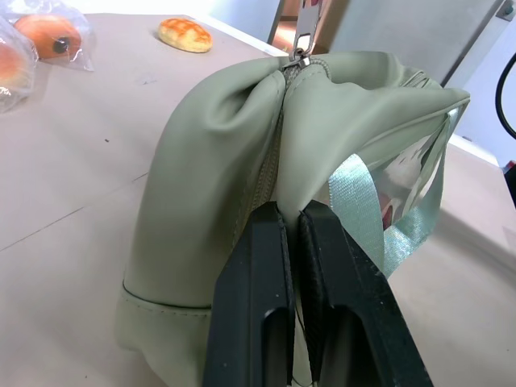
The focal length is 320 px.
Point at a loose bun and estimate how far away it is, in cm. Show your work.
Pixel: (186, 35)
Opposite edges: (158, 28), (212, 41)
Span in pixels = sqrt((212 - 158)**2 + (41 - 28)**2) = 56 px
Physical span ~ 9.8 cm
Distance = focal length * physical span / span in pixels = 320 * 9.8 / 56 = 56.0 cm
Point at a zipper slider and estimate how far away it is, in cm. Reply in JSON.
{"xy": [300, 57], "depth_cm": 11.7}
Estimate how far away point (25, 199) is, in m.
0.22
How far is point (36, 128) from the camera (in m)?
0.29
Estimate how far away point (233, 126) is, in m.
0.10
